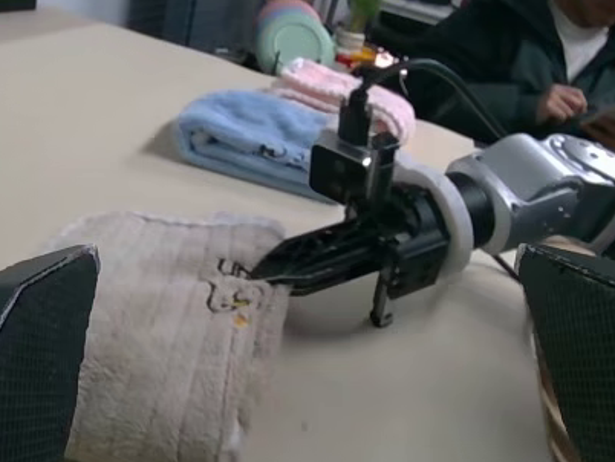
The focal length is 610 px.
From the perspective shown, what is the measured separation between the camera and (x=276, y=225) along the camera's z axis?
1.130 feet

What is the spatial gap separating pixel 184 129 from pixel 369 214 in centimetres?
21.8

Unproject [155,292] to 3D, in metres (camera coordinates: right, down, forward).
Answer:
(-0.070, 0.028, 0.270)

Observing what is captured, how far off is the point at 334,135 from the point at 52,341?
27.3 centimetres

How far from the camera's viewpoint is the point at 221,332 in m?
0.256

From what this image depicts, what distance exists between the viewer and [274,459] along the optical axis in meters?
0.248

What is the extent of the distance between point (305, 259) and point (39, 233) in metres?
0.162

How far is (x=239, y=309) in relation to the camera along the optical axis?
273mm

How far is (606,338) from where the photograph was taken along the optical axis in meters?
0.081

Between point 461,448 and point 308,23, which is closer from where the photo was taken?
point 461,448

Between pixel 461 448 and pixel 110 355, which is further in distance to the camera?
pixel 461 448

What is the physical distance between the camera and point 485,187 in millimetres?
350

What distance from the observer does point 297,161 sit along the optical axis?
1.605 ft

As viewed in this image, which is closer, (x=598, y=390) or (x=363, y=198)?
(x=598, y=390)

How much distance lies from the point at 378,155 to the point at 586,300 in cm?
23.9

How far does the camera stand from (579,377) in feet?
0.284

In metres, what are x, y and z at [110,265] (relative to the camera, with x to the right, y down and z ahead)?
(-0.095, 0.017, 0.282)
